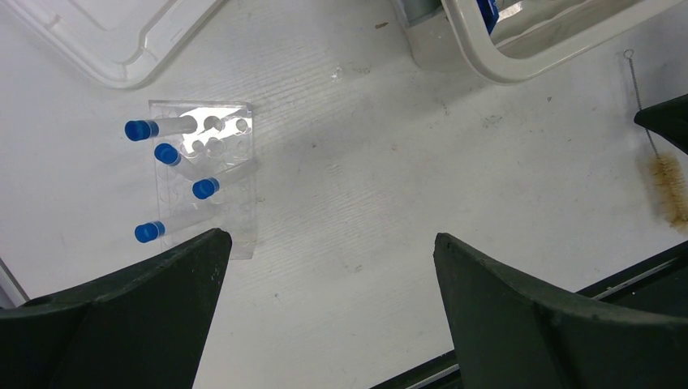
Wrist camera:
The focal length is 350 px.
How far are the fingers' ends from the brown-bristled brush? 43.6 cm away.
